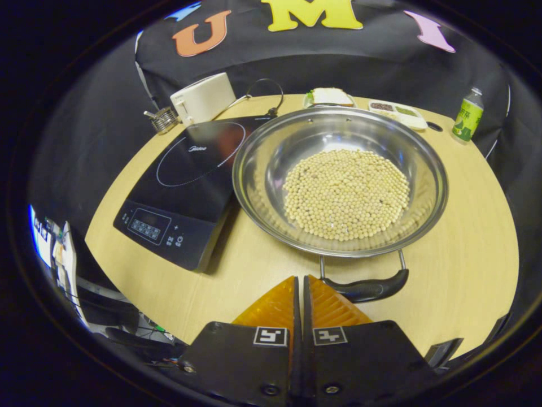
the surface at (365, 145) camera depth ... 26.8 cm
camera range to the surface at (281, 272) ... 20.3 cm
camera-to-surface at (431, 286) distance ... 13.3 cm
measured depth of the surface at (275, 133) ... 27.2 cm
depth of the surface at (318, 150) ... 29.0 cm
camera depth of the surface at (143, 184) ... 28.7 cm
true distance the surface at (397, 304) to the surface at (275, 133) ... 32.2 cm
